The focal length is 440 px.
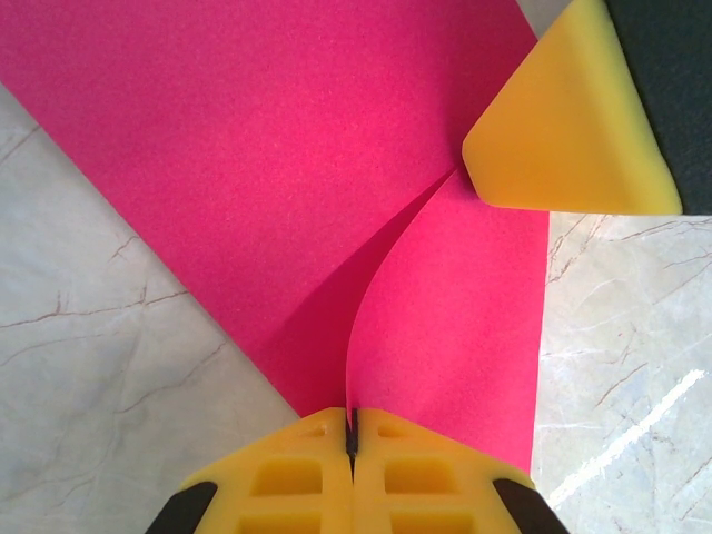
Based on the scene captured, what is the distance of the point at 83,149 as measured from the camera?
7.9cm

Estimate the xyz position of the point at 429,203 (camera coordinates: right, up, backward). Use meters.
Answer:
(0.018, 0.014, -0.096)

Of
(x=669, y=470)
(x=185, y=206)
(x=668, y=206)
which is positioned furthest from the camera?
(x=669, y=470)

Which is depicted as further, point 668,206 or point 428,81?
point 428,81

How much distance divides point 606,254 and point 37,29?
0.131 m

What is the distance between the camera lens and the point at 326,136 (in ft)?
0.295

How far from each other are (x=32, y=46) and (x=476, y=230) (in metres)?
0.093

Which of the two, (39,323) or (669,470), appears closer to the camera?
(39,323)

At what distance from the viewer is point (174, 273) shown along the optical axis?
0.084 m

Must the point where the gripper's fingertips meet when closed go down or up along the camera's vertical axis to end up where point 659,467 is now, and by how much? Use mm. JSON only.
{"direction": "down", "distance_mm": 19}

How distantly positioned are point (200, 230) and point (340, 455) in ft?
0.160

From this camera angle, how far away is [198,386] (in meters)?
0.087

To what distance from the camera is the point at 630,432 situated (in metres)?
0.115

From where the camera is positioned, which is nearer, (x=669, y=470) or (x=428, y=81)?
(x=428, y=81)

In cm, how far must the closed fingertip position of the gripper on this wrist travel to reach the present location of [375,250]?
3.9

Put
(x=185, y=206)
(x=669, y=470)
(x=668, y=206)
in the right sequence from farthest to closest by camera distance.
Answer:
(x=669, y=470) → (x=185, y=206) → (x=668, y=206)

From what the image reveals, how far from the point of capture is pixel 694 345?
0.119 meters

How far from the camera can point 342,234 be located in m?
0.091

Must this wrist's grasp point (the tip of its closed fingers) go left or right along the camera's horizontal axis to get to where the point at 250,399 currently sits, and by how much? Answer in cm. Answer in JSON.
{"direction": "left", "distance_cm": 2.1}

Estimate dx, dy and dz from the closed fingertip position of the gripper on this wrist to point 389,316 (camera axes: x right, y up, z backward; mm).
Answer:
(8, 25, -2)

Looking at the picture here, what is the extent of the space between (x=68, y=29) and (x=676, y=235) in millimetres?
147

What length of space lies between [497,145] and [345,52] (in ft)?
0.121

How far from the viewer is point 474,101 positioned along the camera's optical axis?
0.321ft

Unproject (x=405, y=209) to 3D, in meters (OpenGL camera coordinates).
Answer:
(0.012, 0.013, -0.095)

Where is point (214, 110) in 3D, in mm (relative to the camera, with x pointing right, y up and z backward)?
(-26, 30, -84)

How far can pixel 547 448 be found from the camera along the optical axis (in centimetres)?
10.8
